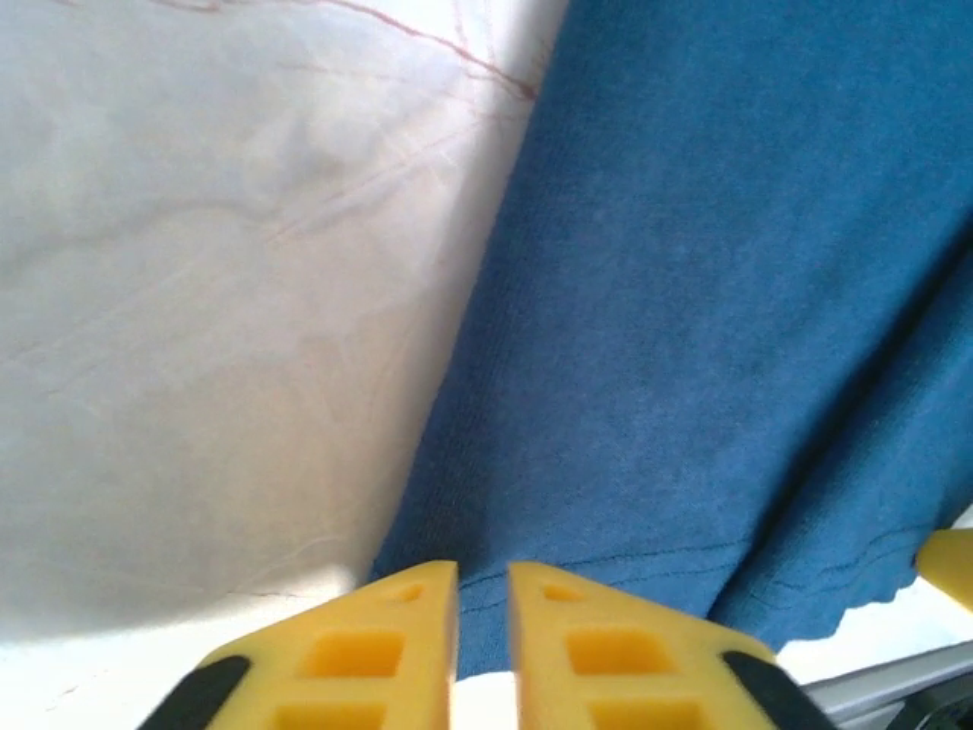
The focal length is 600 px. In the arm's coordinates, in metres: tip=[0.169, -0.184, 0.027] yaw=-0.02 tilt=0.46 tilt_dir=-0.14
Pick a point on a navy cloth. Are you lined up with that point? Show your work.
Navy cloth: pixel (704, 406)
Spot straight below the gripper: (451, 542)
Error right in the image ~ 0.055 m
Error up in the image ~ 0.012 m
Image right, in the arm's axes = (cos(yaw), sin(yaw)) = (cos(-0.02), sin(-0.02)) = (1.000, -0.020)
Image up, in the arm's axes = (-sin(yaw), cos(yaw)) = (0.020, 1.000)
Move = error right * image right + error up * image up = 0.055 * (1.000, -0.020) + 0.012 * (0.020, 1.000) = (0.055, 0.011) m
Target = tip + move = (0.169, -0.184) + (0.055, 0.011) = (0.224, -0.173) m
Distance to move = sqrt(0.055**2 + 0.011**2) = 0.056 m
Lined up (within 0.02 m)? 0.056 >= 0.02, so no
